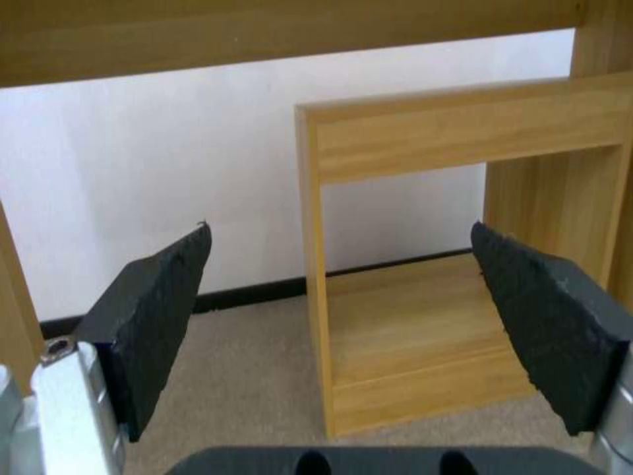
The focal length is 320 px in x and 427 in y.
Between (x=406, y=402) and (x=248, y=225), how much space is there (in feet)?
2.027

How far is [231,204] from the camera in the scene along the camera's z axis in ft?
3.303

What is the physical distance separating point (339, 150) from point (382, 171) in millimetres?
77

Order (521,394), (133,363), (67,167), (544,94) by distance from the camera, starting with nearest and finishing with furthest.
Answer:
(133,363)
(544,94)
(521,394)
(67,167)

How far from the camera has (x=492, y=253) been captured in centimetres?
10.9

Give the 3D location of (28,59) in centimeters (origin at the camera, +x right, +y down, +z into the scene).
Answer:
(-50.1, -22.8, 54.9)

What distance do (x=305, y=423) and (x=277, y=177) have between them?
1.791ft

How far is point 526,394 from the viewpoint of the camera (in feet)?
2.270

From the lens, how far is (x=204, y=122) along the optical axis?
930 millimetres

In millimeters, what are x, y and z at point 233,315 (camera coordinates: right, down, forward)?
(-282, 203, 1073)

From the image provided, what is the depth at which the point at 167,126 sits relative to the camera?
3.021 ft

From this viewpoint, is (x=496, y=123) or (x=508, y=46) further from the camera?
(x=508, y=46)

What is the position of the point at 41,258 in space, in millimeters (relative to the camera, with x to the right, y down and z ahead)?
(-852, 54, 976)

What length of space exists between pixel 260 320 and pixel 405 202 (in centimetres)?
55.9

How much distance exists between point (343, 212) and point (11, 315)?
2.806 ft

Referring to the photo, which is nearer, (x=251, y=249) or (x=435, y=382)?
(x=435, y=382)

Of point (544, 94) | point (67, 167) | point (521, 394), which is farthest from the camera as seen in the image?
point (67, 167)

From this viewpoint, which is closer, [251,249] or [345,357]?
[345,357]

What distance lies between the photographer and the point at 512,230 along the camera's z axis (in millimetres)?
838

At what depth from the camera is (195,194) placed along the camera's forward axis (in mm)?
987

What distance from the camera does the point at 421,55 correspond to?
94.5 centimetres

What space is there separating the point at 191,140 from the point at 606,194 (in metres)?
0.989

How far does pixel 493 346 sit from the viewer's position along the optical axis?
66.9cm
